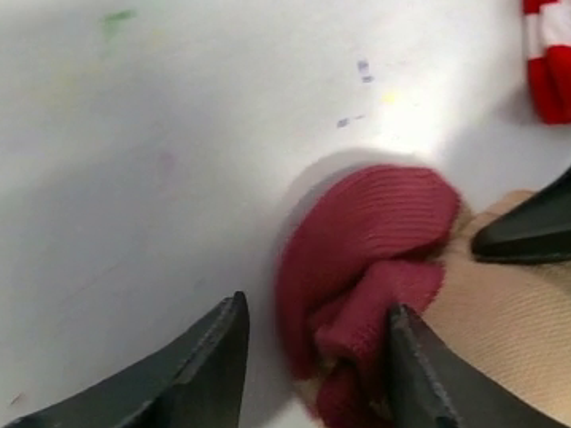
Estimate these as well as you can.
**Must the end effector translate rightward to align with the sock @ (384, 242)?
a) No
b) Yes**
b

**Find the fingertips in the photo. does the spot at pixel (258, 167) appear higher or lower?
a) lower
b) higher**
b

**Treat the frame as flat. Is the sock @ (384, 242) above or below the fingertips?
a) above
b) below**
a

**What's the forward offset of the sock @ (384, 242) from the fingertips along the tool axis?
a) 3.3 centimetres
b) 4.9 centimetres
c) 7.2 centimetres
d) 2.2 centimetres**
d

